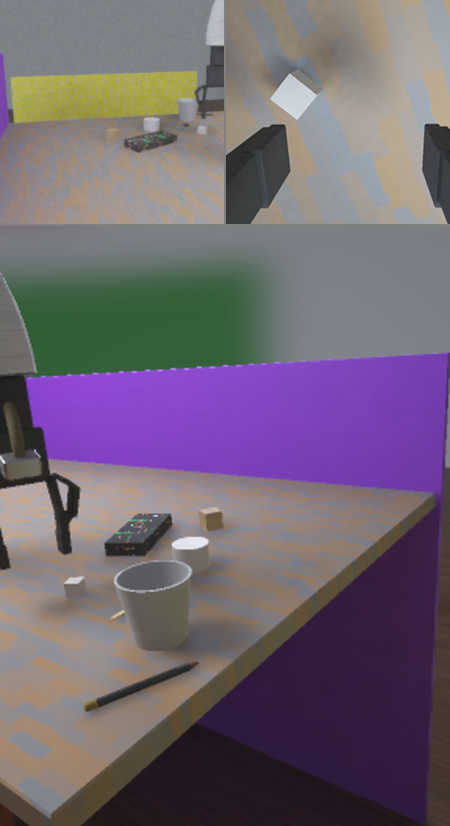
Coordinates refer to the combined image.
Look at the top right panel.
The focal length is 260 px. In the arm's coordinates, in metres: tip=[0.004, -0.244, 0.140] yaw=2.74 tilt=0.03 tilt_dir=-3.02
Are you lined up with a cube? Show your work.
Cube: pixel (296, 93)
Going straight down, the gripper lands at: (359, 115)
Offset right in the image ≈ -0.038 m
Offset up in the image ≈ 0.021 m
Image right, in the arm's axes = (cos(yaw), sin(yaw)) = (cos(2.74), sin(2.74)) = (-0.920, 0.391)
Image up, in the arm's axes = (-sin(yaw), cos(yaw)) = (-0.391, -0.920)
Move = offset right × image right + offset up × image up = -0.038 × (-0.920, 0.391) + 0.021 × (-0.391, -0.920) = (0.027, -0.034) m
Target = tip + move = (0.004, -0.244) + (0.027, -0.034) = (0.031, -0.278) m
Distance to move = √(0.027² + (-0.034)²) = 0.043 m
Lined up (within 0.02 m)? 0.043 ≥ 0.02, so no
